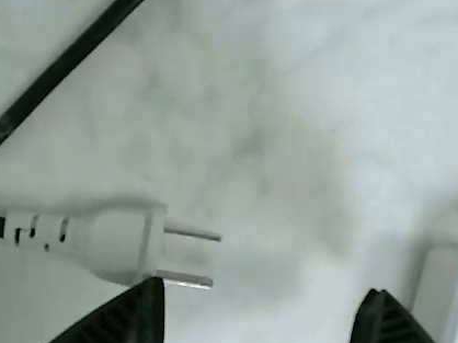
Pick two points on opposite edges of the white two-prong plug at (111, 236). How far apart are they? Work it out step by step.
Physical size ~ 2.0 cm
Edge pixels: (110, 281), (113, 208)
Apparent size = sqrt((113 - 110)**2 + (281 - 208)**2) = 73 px
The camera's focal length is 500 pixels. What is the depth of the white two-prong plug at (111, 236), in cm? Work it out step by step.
Depth = focal length * physical size / apparent size = 500 * 2.0 / 73 = 13.7 cm
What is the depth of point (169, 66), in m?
0.130
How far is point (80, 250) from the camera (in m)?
0.135
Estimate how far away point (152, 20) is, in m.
0.128
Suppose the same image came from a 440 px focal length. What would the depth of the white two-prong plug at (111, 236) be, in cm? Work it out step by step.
Depth = focal length * physical size / apparent size = 440 * 2.0 / 73 = 12.1 cm
